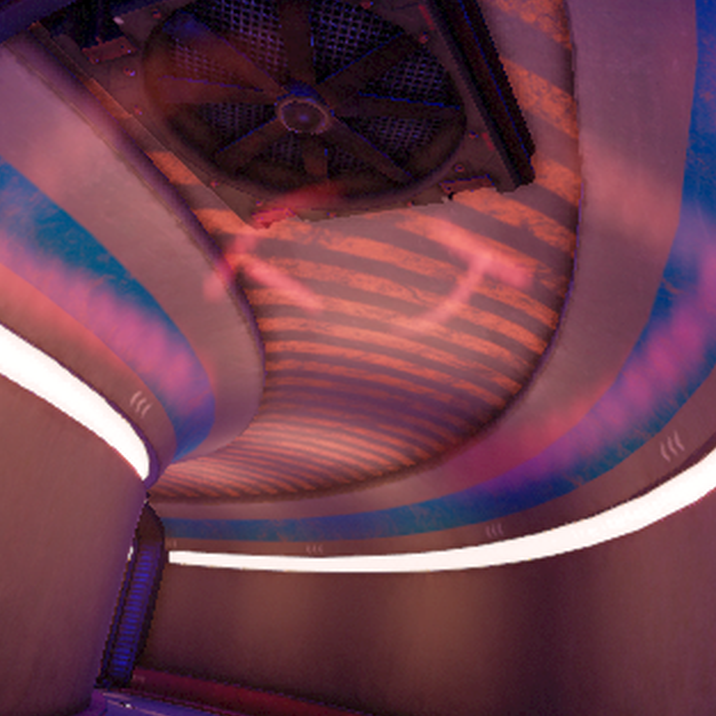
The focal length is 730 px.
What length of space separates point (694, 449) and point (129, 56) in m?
13.6

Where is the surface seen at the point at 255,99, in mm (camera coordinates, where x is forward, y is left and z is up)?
(11305, 1643, 4168)

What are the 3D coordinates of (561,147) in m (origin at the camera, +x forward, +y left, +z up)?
(11.95, -3.44, 3.59)

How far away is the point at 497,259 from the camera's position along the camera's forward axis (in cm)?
1630

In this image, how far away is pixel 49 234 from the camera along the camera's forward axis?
14.0m

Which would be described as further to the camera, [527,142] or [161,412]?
[161,412]

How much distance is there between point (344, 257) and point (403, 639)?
81.5 feet

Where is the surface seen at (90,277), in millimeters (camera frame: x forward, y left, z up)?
(15468, 5654, 1771)

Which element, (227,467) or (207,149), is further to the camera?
(227,467)

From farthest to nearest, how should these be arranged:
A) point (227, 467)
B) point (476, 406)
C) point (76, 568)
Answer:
point (227, 467) > point (476, 406) > point (76, 568)

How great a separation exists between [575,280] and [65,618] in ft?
47.1

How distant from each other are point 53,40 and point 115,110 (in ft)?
7.99

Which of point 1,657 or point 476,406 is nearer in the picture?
point 1,657

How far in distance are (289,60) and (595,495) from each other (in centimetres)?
1699

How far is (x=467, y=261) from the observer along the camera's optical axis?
16.7m

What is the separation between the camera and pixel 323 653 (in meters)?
41.6

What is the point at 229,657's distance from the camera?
46.8 m

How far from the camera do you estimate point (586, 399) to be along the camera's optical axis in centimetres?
1968

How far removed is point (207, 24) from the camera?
10.3 meters

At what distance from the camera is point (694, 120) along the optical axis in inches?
360

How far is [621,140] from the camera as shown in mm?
10304

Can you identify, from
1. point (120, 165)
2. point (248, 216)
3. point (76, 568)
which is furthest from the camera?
point (76, 568)

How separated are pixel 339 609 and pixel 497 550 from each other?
13.3 meters
